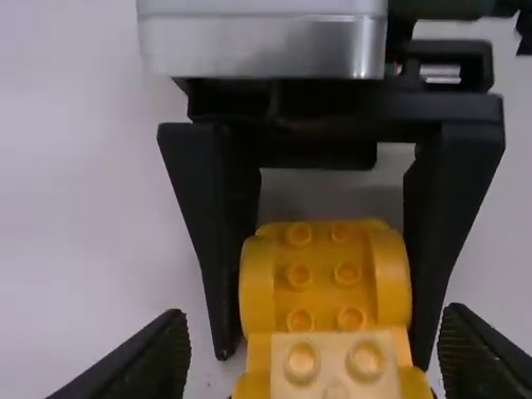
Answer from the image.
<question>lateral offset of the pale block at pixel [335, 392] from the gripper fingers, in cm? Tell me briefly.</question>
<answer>I'd say 0.5cm to the right.</answer>
